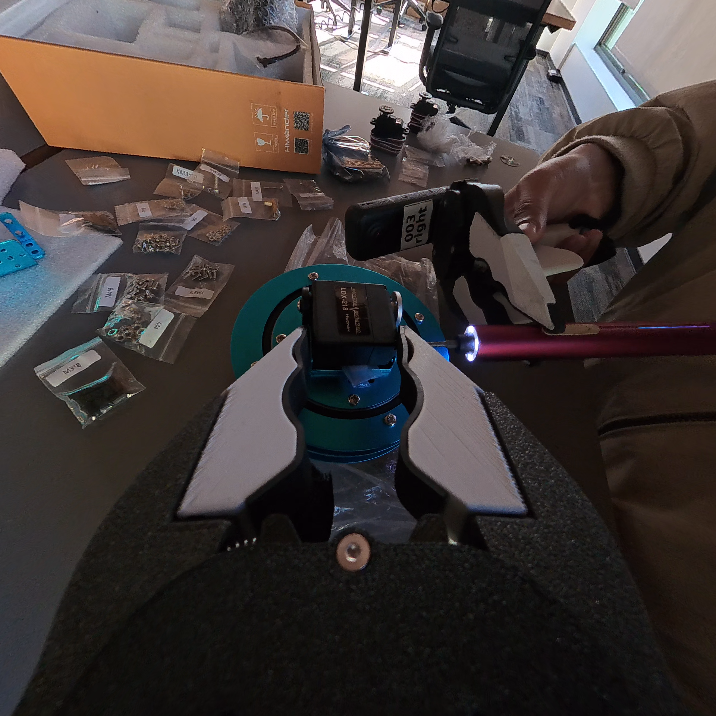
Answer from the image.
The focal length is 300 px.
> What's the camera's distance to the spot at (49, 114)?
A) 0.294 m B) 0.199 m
A)
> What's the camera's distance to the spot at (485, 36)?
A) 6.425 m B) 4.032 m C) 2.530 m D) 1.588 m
D)
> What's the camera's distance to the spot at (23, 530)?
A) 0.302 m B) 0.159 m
B)
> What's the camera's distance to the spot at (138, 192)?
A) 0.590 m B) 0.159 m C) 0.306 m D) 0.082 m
C)
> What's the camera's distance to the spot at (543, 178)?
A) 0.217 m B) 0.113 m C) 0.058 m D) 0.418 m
A)
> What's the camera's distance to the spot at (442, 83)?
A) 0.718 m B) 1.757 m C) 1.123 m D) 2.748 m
B)
